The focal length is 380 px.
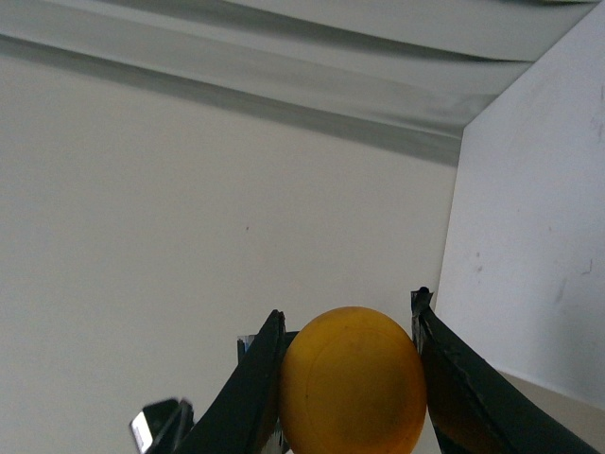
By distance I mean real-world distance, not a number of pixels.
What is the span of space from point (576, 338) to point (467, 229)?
0.336m

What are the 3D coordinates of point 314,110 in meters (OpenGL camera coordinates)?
(0.026, 0.276, -0.854)

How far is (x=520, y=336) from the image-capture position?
1.595 feet

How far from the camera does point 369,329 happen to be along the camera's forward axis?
0.277 feet

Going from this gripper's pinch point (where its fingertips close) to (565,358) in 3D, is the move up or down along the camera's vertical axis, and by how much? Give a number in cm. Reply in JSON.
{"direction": "down", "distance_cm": 11.5}

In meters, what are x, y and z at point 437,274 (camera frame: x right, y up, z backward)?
(0.283, -0.091, -0.793)

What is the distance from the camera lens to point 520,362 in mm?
475

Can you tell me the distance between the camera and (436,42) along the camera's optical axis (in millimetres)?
569

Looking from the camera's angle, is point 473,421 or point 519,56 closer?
point 473,421

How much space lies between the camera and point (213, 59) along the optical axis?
73.0 centimetres

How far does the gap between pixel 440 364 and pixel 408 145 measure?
2.706 ft

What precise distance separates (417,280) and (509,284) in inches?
10.25

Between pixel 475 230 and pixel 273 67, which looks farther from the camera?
pixel 273 67

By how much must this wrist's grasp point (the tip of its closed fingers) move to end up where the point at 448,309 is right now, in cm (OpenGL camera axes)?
(27.1, -12.7, -61.8)

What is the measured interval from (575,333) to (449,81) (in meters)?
0.461

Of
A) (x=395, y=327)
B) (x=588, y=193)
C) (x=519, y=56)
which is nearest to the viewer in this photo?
(x=395, y=327)

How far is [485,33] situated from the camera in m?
0.537

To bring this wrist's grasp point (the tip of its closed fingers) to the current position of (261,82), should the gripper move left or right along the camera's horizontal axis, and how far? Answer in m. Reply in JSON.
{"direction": "left", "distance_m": 0.096}

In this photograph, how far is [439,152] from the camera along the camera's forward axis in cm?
84.4

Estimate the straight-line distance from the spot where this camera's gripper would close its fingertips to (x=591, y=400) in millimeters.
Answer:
402

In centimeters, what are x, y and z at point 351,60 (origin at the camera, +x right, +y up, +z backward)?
(8.4, 29.7, -64.9)

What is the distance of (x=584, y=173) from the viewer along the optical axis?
0.433 metres

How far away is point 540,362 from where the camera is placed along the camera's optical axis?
440 millimetres

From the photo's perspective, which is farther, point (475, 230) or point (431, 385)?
point (475, 230)

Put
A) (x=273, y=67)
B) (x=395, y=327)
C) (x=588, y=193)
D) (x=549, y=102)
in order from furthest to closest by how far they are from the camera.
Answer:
1. (x=273, y=67)
2. (x=549, y=102)
3. (x=588, y=193)
4. (x=395, y=327)

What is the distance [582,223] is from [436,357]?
44.4 centimetres

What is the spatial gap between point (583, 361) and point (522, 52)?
1.463ft
